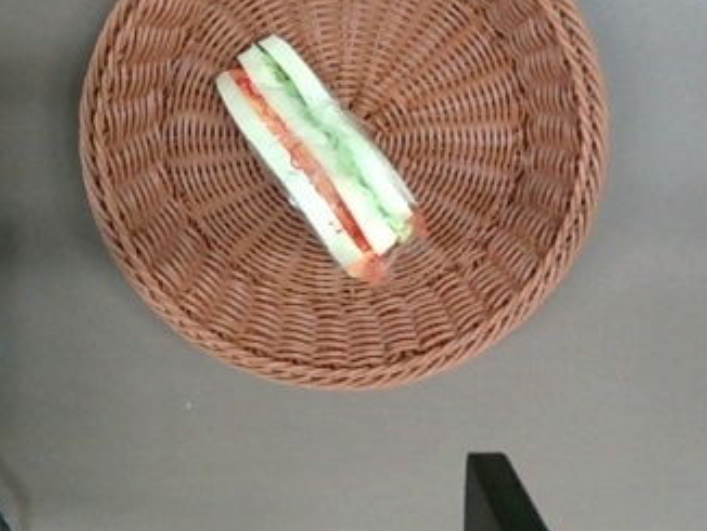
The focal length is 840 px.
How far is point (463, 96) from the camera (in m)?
0.501
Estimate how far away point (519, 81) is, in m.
0.502
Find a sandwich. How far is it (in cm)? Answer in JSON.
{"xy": [335, 176], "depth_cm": 42.3}
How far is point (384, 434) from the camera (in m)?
0.579
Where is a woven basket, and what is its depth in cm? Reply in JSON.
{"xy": [436, 27], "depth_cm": 48.9}
